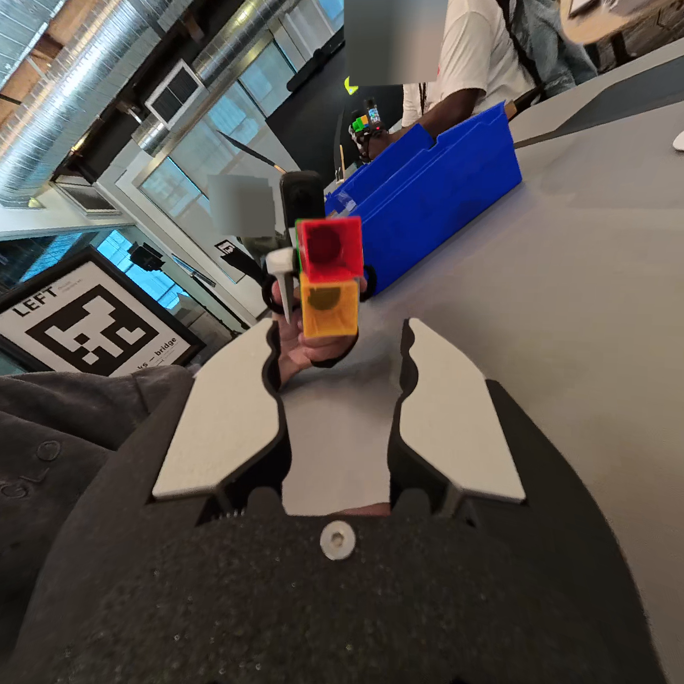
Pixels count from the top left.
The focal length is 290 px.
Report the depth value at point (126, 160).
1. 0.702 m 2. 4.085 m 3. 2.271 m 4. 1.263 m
2

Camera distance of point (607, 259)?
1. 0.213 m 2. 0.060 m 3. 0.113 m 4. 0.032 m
1

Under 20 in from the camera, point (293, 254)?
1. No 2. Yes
2

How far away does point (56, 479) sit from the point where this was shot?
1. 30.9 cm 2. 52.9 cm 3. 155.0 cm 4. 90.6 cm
1

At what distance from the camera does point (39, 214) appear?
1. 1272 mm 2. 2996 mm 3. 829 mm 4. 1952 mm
2

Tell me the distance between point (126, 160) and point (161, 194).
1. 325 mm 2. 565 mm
2

